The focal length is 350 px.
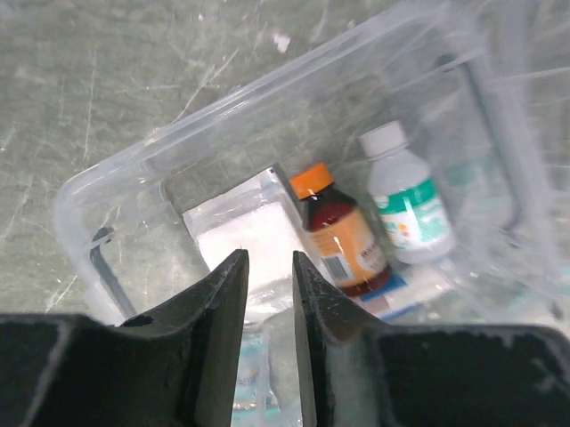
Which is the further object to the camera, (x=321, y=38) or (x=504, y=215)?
(x=504, y=215)

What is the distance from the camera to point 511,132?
27.2cm

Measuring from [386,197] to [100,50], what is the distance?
9.57 inches

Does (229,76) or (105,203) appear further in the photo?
(105,203)

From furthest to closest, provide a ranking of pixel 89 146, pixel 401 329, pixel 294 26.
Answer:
pixel 89 146 → pixel 294 26 → pixel 401 329

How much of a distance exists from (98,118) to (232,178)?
0.12 m

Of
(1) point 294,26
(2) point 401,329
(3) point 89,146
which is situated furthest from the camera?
(3) point 89,146

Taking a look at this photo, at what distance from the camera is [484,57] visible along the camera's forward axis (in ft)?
0.86

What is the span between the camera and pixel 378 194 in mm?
245

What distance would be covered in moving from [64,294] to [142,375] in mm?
317

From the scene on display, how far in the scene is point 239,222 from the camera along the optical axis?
0.28 metres

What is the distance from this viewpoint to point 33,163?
11.20 inches

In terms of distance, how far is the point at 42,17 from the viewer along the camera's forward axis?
0.860 ft

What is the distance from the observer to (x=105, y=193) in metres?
0.29

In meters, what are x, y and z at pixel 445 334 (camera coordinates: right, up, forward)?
(0.019, -0.014, 0.040)

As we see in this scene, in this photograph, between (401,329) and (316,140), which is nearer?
(401,329)

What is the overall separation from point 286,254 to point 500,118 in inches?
7.85

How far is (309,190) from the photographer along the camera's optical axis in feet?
0.81

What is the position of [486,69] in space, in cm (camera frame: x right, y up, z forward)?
(15.4, 11.1, 26.3)

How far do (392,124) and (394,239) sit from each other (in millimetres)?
82

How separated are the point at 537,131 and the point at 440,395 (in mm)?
307

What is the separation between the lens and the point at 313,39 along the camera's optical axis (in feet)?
0.86

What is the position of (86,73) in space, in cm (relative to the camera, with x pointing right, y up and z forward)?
(-15.4, 11.1, 26.9)
